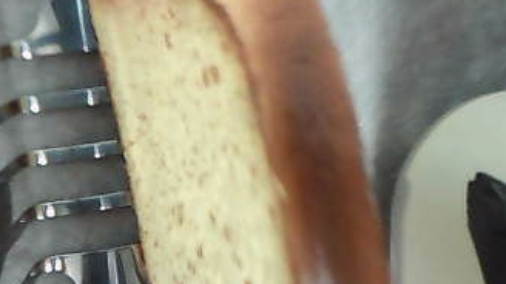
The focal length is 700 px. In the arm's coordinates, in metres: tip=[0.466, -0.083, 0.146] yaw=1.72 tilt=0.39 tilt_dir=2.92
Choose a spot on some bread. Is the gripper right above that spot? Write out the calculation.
Bread: at (266, 258)
Spot straight below the gripper: (240, 199)
Offset right in the image ≈ 0.004 m
Offset up in the image ≈ -0.009 m
Image right, in the arm's axes = (cos(yaw), sin(yaw)) = (cos(1.72), sin(1.72)) = (-0.149, 0.989)
Image up, in the arm's axes = (-sin(yaw), cos(yaw)) = (-0.989, -0.149)
Move = offset right × image right + offset up × image up = 0.004 × (-0.149, 0.989) + (-0.009) × (-0.989, -0.149) = (0.008, 0.005) m
Target = tip + move = (0.466, -0.083) + (0.008, 0.005) = (0.474, -0.078) m
Distance to move = √(0.008² + 0.005²) = 0.009 m
Lined up (within 0.02 m)? 0.009 < 0.02, so yes
